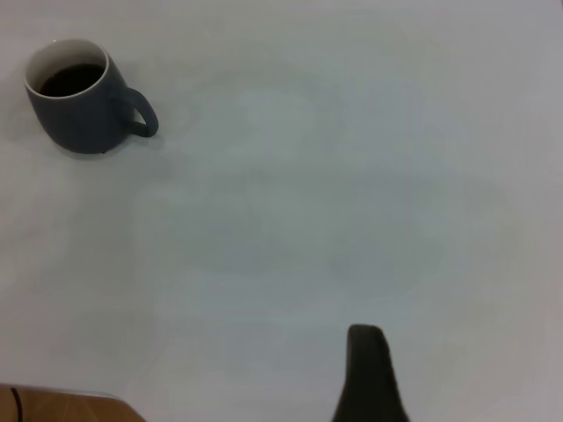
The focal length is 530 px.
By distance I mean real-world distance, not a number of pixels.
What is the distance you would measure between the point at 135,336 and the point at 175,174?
174 mm

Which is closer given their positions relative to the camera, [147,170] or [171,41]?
[147,170]

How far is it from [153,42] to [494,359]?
51.2 centimetres

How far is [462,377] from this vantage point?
1.508ft

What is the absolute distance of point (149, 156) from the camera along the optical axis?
572mm

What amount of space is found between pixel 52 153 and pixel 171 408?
301 millimetres

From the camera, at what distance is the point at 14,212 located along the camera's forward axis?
0.537 m

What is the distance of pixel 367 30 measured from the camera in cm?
66.9

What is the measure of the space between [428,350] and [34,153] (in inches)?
17.43

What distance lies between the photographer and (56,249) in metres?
0.517

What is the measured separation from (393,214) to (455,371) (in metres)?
0.160

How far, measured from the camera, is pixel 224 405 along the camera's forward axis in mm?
446

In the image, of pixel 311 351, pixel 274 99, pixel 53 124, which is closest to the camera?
pixel 311 351

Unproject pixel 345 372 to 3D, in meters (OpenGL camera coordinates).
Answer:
(0.059, -0.135, -0.461)

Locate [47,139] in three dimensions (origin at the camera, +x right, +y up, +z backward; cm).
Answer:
(-24.6, 8.2, -58.2)

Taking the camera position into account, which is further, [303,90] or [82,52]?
[303,90]

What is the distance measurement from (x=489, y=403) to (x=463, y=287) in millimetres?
103

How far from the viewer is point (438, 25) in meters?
0.674

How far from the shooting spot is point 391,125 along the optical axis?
597 millimetres

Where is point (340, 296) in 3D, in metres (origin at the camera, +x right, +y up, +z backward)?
(0.059, -0.075, -0.495)

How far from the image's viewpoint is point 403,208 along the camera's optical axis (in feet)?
1.781

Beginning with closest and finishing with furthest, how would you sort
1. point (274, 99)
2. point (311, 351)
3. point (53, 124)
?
1. point (311, 351)
2. point (53, 124)
3. point (274, 99)

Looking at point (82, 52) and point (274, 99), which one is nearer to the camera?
point (82, 52)
